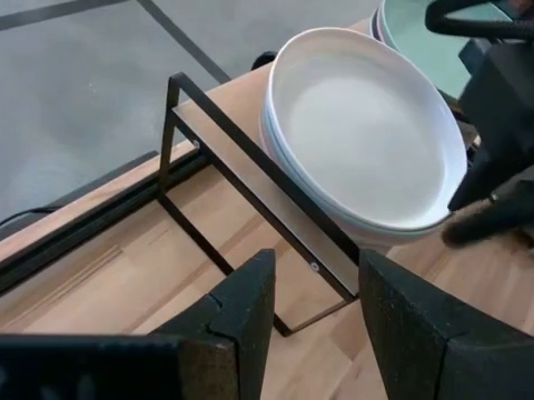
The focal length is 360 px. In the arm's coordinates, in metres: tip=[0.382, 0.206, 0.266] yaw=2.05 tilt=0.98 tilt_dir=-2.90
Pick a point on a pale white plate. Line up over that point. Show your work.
Pale white plate: at (365, 128)
Where the gripper would land: (201, 382)
Gap right in the image ~ 0.089 m
Gap up in the image ~ 0.177 m
Image right, in the arm's axes = (cos(yaw), sin(yaw)) = (cos(2.05), sin(2.05)) = (-0.461, 0.887)
Image up, in the arm's axes = (-sin(yaw), cos(yaw)) = (-0.887, -0.461)
Move = gap right * image right + gap up * image up = 0.089 * (-0.461, 0.887) + 0.177 * (-0.887, -0.461) = (-0.198, -0.003) m
New position = tip + move = (0.382, 0.206) + (-0.198, -0.003) = (0.184, 0.203) m
Length of the move = sqrt((-0.198)**2 + (-0.003)**2) = 0.198 m
Lined up before the move (within 0.02 m)? 0.198 >= 0.02, so no
